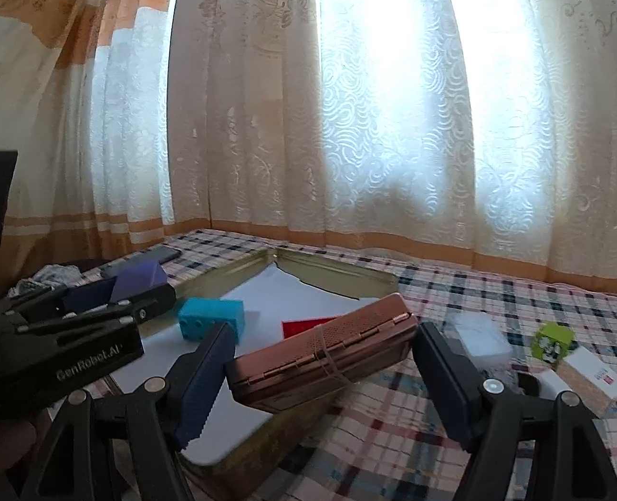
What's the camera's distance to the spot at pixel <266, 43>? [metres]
0.484 metres
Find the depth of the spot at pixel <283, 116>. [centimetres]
51.3 centimetres
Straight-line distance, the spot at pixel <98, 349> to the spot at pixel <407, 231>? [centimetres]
49.8 centimetres
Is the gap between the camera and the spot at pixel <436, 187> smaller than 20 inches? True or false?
true
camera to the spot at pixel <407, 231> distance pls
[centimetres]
50.8 centimetres
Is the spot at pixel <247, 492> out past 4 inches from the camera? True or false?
true
